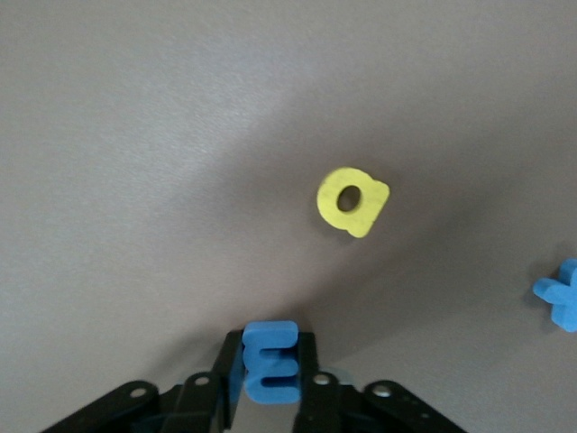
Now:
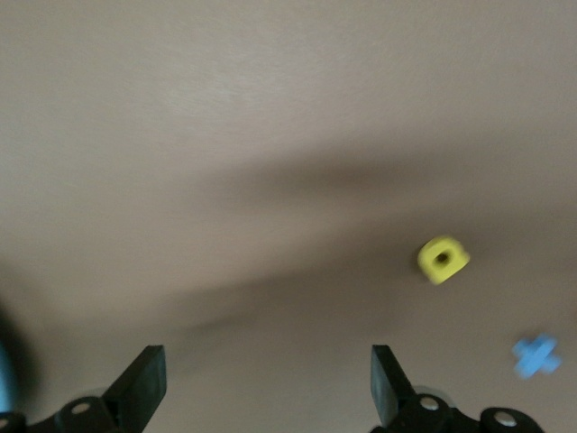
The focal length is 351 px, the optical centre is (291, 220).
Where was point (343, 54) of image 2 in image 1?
out of view
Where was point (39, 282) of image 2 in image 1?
out of view
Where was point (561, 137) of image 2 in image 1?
out of view
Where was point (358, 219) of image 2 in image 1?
[208, 191]
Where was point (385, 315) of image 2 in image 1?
[317, 315]
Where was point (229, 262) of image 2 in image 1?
[67, 321]
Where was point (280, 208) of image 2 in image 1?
[96, 219]
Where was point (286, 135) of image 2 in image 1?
[53, 114]
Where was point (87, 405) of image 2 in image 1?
on the gripper
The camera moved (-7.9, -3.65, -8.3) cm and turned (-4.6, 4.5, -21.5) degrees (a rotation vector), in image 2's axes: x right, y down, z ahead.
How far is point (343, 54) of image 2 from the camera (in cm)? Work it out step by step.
Match in image 1: out of view, so can't triangulate
Depth ≈ 19.8 cm
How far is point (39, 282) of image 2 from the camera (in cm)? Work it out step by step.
Match in image 1: out of view, so can't triangulate
Depth ≈ 23.8 cm
